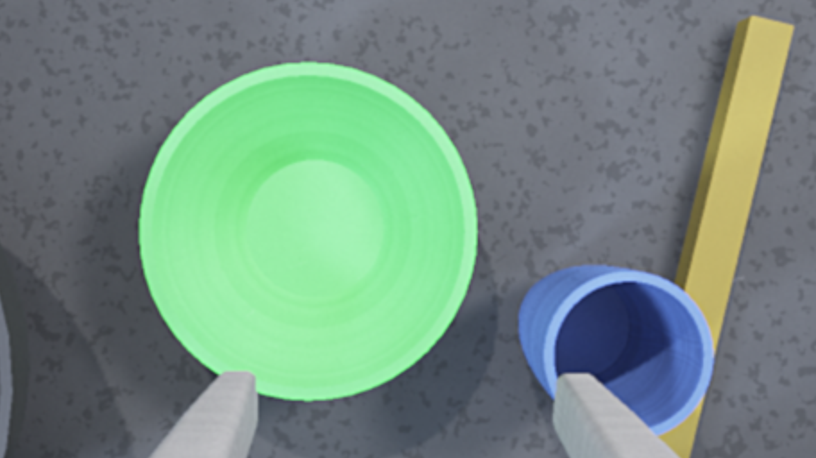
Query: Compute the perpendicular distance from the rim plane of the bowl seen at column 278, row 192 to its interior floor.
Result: Roughly 2.6 cm
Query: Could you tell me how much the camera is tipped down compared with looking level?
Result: Roughly 86 degrees
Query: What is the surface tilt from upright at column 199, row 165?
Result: Roughly 42 degrees
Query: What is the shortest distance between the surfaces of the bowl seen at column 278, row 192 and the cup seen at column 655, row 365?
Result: Roughly 2.1 cm
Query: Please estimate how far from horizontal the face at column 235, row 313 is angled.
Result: Roughly 47 degrees
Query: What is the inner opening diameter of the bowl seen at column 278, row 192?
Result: Roughly 9.4 cm
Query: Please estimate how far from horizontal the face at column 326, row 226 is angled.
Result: Roughly 0 degrees
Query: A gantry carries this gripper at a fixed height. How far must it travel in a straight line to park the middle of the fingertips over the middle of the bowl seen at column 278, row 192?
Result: Roughly 4.4 cm
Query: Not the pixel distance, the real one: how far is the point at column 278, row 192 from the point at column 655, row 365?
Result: Roughly 13.2 cm
